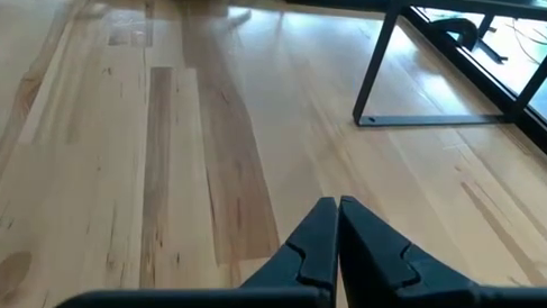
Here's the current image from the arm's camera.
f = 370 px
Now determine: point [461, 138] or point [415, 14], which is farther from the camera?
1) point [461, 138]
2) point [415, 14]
2)
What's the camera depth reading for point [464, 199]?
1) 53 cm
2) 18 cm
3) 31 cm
3)
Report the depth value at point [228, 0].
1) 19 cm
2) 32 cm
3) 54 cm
3)
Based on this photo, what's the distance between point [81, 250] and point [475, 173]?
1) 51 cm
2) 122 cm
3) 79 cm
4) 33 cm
4)
